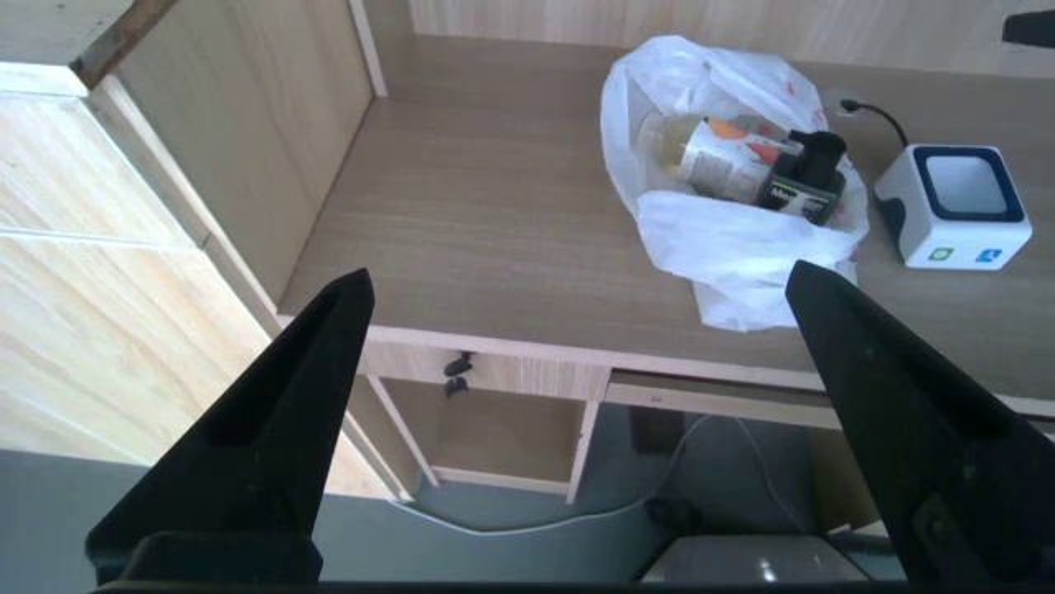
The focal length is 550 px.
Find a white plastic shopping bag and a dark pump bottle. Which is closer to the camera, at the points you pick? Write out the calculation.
White plastic shopping bag: pixel (727, 245), depth ~ 41.0 cm
Dark pump bottle: pixel (800, 190), depth ~ 47.4 cm
Compare the depths: 41.0 < 47.4
Closer to the camera: white plastic shopping bag
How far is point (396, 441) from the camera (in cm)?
92.7
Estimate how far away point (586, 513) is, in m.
1.107
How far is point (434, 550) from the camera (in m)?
1.079
